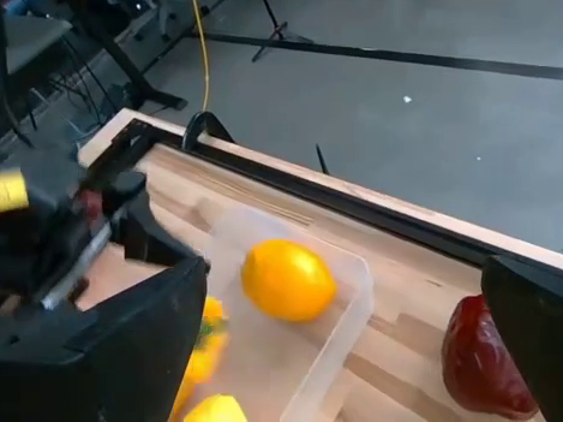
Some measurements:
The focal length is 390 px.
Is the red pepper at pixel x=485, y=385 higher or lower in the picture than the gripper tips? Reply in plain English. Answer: In the picture, the red pepper at pixel x=485, y=385 appears lower than the gripper tips.
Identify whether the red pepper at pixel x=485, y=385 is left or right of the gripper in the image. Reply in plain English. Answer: Should be right.
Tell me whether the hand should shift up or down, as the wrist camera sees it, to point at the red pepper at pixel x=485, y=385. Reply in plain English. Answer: Direction: down.
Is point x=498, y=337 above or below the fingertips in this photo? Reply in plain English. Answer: Point x=498, y=337 appears below the fingertips in the photo.
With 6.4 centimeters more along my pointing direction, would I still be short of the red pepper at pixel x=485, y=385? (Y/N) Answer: Y
